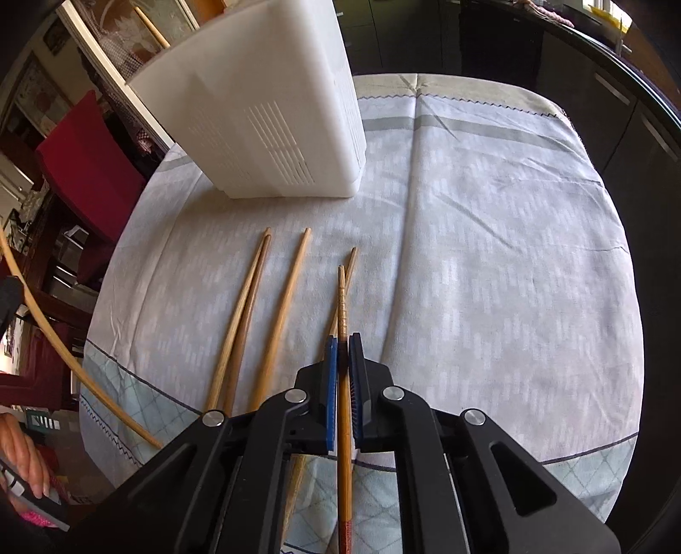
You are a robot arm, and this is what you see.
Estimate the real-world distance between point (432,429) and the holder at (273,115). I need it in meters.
0.166 m

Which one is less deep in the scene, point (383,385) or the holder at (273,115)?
point (383,385)

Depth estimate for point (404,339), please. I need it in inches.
5.8 in

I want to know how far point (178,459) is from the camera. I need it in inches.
1.9 in

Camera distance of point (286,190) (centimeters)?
20.3 cm

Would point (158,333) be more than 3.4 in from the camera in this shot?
yes

